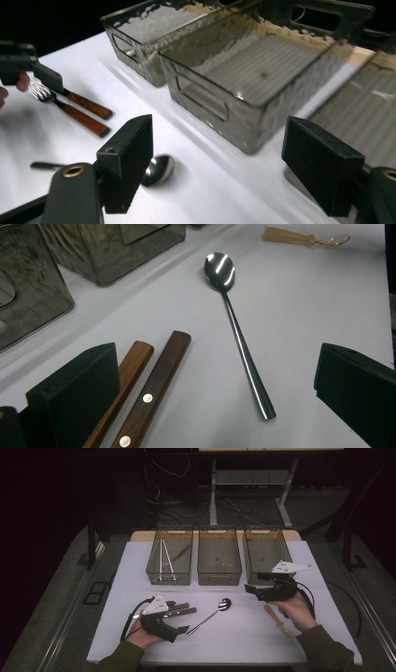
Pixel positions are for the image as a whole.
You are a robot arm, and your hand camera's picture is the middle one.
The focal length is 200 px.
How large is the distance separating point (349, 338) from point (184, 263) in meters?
0.195

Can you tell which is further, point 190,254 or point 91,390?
point 190,254

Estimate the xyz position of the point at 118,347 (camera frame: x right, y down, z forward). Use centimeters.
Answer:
(-6.4, 0.9, 16.3)

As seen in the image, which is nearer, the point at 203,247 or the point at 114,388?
the point at 114,388

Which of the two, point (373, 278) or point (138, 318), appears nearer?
point (138, 318)

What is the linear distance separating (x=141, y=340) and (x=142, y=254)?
0.371ft

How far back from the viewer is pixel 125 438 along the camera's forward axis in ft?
0.371

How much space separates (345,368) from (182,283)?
187mm

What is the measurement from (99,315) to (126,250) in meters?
0.074

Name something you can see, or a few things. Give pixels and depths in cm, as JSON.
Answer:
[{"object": "metal spoon", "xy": [238, 340], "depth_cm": 17.9}]

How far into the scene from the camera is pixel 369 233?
36.5 cm

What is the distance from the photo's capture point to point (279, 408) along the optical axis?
0.468 feet

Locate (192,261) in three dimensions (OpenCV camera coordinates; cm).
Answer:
(-0.8, -9.3, 25.5)

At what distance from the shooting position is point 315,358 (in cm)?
17.4

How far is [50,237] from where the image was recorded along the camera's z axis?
195 mm

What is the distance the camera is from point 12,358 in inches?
5.86

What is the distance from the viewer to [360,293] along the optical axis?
243mm

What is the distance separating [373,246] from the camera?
33.3cm
